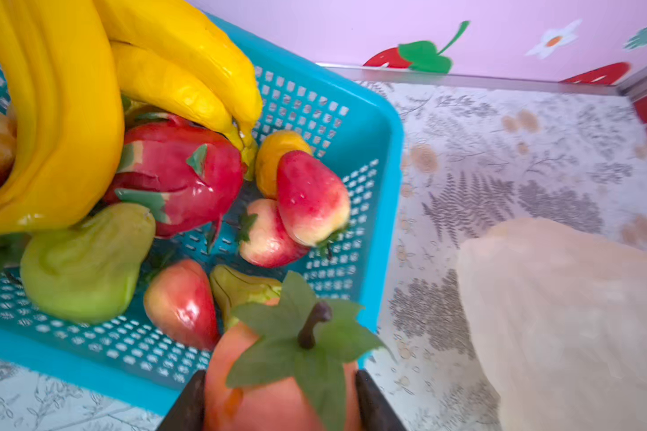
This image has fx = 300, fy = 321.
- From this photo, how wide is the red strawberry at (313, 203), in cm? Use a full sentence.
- The true width of the red strawberry at (313, 203) is 5.8 centimeters.
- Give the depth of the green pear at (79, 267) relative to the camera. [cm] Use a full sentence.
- Relative to the camera, the green pear at (79, 267) sits at a depth of 18.6 centimeters.
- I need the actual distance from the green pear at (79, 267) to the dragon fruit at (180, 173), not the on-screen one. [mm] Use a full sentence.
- The green pear at (79, 267) and the dragon fruit at (180, 173) are 84 millimeters apart.
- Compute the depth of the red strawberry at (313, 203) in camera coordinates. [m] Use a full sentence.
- The depth of the red strawberry at (313, 203) is 0.233 meters.
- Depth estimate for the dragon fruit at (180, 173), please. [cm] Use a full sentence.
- In this image, the depth of the dragon fruit at (180, 173) is roughly 21.6 centimeters.
